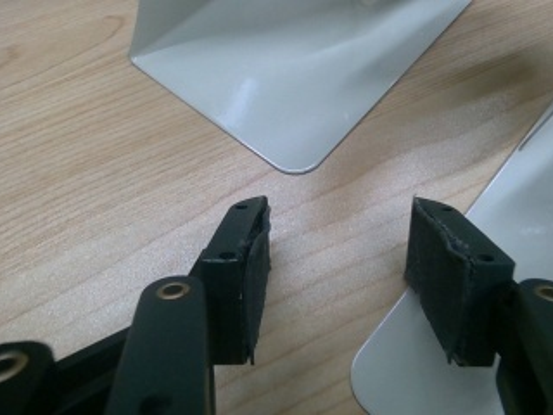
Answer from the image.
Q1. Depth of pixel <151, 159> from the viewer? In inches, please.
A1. 5.1 in

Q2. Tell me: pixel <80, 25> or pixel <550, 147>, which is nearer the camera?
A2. Pixel <550, 147>

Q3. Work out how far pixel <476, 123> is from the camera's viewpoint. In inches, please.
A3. 5.0 in

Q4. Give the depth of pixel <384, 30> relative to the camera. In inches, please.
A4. 5.9 in

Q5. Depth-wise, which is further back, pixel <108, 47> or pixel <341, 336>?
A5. Pixel <108, 47>

